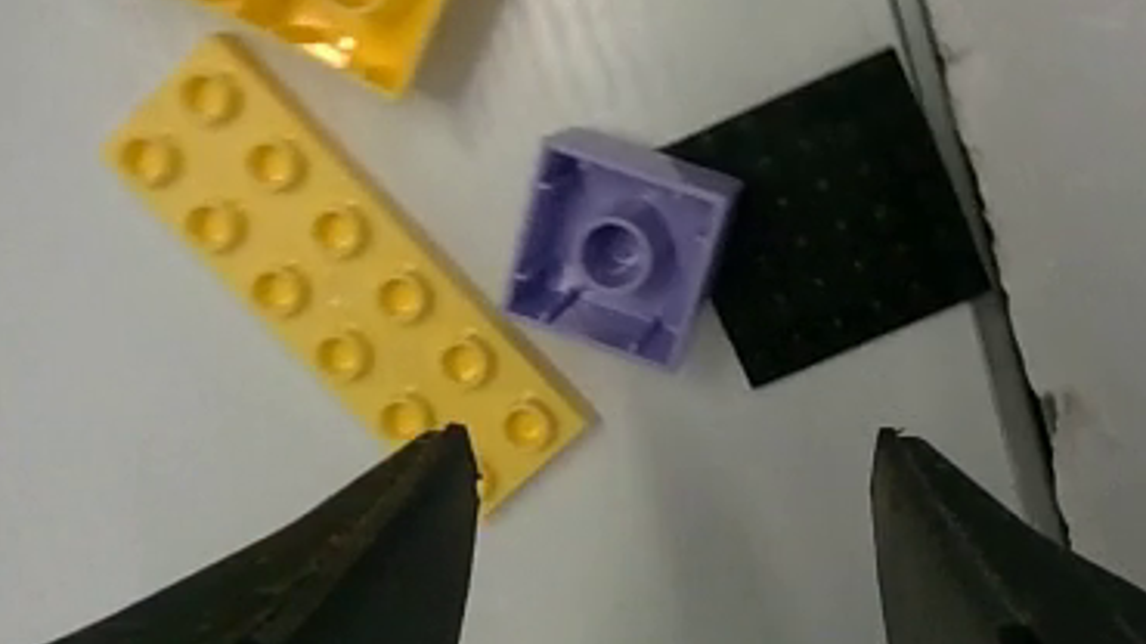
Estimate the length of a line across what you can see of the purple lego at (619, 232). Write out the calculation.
Actual span ≈ 3.3 cm
Endpoints: (585, 338), (647, 150)
Span in the image = √((647 − 585)² + (338 − 150)²) = 198 px
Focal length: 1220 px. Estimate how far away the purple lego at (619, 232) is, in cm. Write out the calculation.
Depth = focal length × actual span / span in the image = 1220 × 3.3 / 198 = 20.3 cm
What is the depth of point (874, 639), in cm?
23.7
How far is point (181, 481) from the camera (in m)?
0.236
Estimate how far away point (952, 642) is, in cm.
10.4
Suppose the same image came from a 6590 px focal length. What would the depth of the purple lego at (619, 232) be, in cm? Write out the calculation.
Depth = focal length × actual span / span in the image = 6590 × 3.3 / 198 = 109.8 cm
